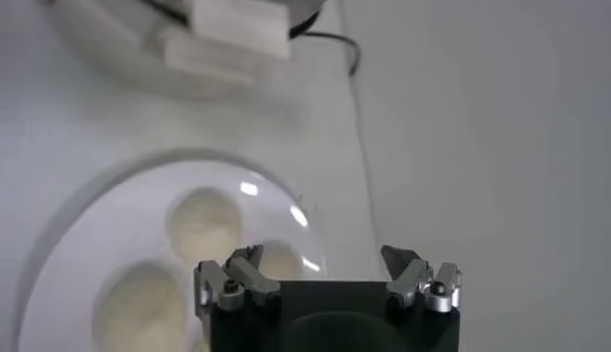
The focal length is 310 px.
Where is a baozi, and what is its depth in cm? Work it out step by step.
Location: (202, 224)
Opposite edges: (169, 236), (241, 216)
Size in pixels = √((241 - 169)² + (236 - 216)²) = 75 px
Actual size ≈ 8.4 cm
Distance = focal length × actual size / size in pixels = 310 × 8.4 / 75 = 34.7 cm
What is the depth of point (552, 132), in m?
0.364
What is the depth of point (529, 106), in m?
0.386
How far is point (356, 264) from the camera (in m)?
0.479
